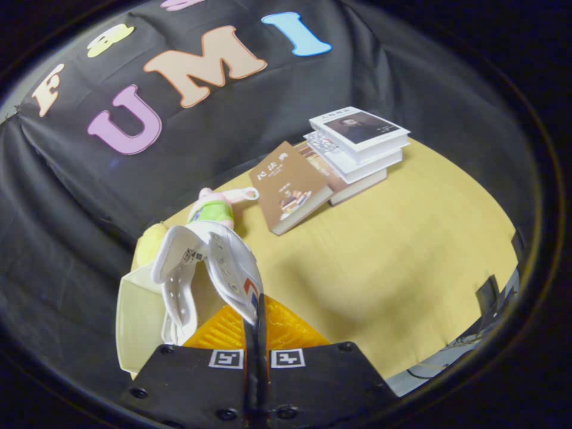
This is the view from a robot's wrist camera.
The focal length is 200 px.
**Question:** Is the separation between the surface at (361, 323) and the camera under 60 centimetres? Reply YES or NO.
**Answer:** YES

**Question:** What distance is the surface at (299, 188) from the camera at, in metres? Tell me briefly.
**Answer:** The camera sees the surface at (299, 188) at a depth of 0.435 metres.

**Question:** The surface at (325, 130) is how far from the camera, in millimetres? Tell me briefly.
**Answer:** The surface at (325, 130) has a depth from the camera of 481 millimetres.

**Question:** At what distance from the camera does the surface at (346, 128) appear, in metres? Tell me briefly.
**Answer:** The distance from the camera to the surface at (346, 128) is 0.450 metres.

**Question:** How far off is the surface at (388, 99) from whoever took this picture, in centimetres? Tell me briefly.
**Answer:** Along the camera's viewing axis, the surface at (388, 99) is 61.5 centimetres out.

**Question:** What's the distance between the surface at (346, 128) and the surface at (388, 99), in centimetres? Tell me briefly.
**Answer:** As the crow flies, the surface at (346, 128) to the surface at (388, 99) is 46.8 centimetres.

